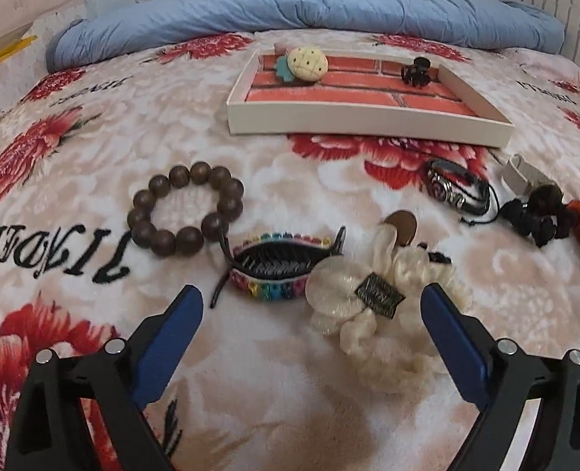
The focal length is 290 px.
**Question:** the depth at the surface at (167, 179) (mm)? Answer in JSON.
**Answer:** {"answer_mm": 225}

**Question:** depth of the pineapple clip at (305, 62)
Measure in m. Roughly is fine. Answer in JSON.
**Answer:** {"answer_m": 0.35}

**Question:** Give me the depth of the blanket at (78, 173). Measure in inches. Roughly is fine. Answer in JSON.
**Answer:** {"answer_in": 10}

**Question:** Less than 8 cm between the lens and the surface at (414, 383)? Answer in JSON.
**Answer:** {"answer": false}

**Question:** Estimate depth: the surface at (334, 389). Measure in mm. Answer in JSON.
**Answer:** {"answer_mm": 125}

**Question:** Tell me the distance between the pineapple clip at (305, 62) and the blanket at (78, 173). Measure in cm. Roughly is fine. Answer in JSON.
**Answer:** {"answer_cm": 33}

